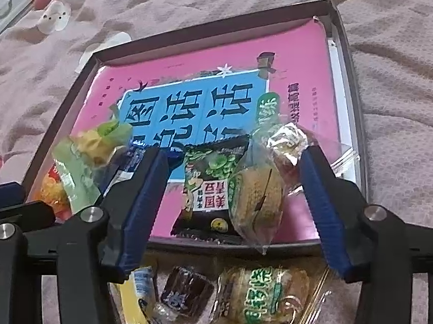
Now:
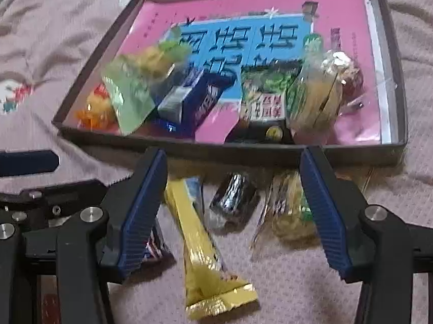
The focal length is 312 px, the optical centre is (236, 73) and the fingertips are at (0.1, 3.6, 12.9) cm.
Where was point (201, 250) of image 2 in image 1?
out of view
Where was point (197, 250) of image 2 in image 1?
out of view
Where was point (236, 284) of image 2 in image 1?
out of view
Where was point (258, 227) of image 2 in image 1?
[208, 323]
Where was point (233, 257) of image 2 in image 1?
out of view
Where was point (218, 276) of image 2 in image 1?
out of view
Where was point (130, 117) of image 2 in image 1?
[81, 202]
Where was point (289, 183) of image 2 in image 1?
[235, 282]
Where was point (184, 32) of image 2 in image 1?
[137, 100]
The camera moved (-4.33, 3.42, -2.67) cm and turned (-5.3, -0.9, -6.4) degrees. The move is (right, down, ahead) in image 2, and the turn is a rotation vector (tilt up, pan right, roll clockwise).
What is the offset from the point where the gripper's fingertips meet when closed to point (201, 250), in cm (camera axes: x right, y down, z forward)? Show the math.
Same point in image 1: out of view, so can't triangulate
Depth by eye ≈ 15.6 cm
Right of the camera ≈ -1.9 cm
Down from the camera ≈ 10.1 cm
Offset = (right, down, depth) − fingertips = (-1.9, 10.1, 15.6) − (0.1, 3.6, 12.9) = (-2.0, 6.5, 2.7) cm
Between the fingers? no
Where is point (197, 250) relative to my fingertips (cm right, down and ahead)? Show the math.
Same point in image 1: out of view, so can't triangulate
Depth by eye ≈ 15.5 cm
Right of the camera ≈ -2.2 cm
Down from the camera ≈ 10.1 cm
Offset = (right, down, depth) − fingertips = (-2.2, 10.1, 15.5) − (0.1, 3.6, 12.9) = (-2.3, 6.5, 2.6) cm
Between the fingers? no
